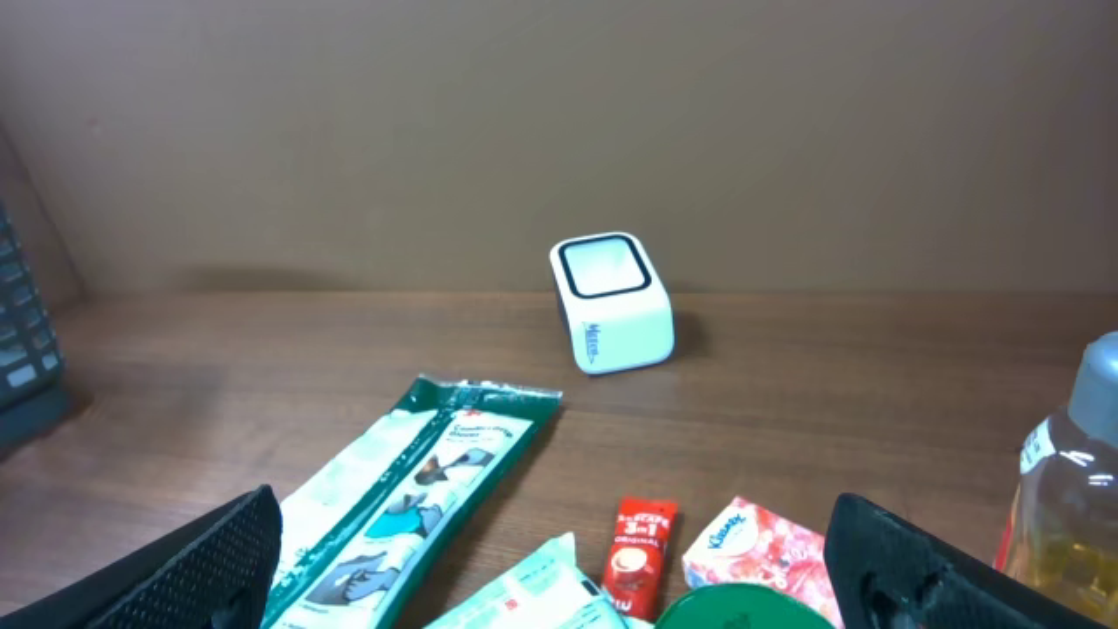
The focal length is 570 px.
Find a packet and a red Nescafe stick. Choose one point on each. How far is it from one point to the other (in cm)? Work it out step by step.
Packet: pixel (755, 549), depth ≈ 28.5 cm
Red Nescafe stick: pixel (634, 566), depth ≈ 29.4 cm
Difference in the image plane ≈ 6.1 cm
Depth difference = 29.4 - 28.5 = 0.9 cm
Total distance = √(difference in the image plane² + depth difference²) = √(6.1² + 0.9²) = 6.2 cm
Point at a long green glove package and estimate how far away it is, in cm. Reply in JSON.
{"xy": [381, 507], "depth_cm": 35.0}
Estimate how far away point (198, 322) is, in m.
0.727
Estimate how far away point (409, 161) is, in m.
0.649
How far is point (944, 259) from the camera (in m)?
0.539
